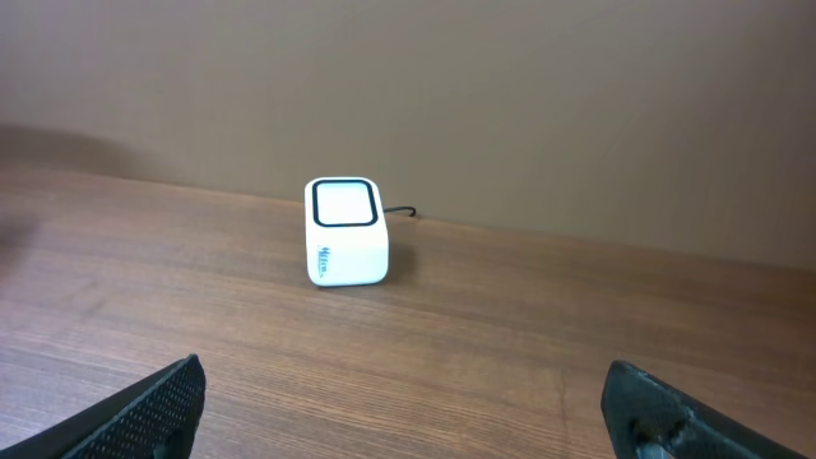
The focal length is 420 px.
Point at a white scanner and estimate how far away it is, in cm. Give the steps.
Position in the image: (347, 231)
Edges: (307, 232), (387, 229)
Apparent size = √((387 − 307)² + (232 − 229)²) = 80 px
Real size ≈ 8.7 cm
Depth = focal length × real size ÷ apparent size = 420 × 8.7 ÷ 80 = 45.7 cm
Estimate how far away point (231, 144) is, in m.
0.665
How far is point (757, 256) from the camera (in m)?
0.567
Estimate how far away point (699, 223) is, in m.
0.566
